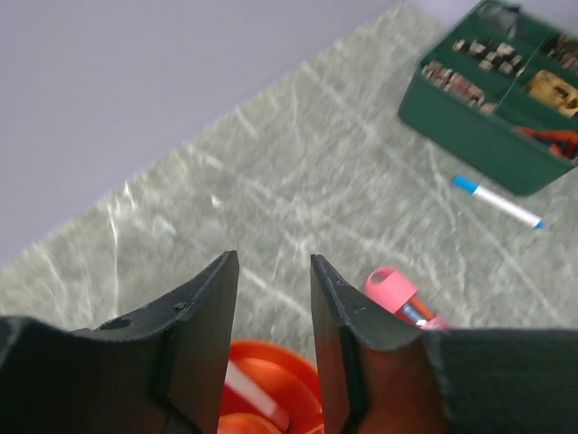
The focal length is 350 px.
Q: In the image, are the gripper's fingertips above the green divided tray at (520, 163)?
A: no
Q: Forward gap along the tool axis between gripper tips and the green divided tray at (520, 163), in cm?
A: 26 cm
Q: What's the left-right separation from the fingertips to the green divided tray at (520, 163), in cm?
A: 29 cm right
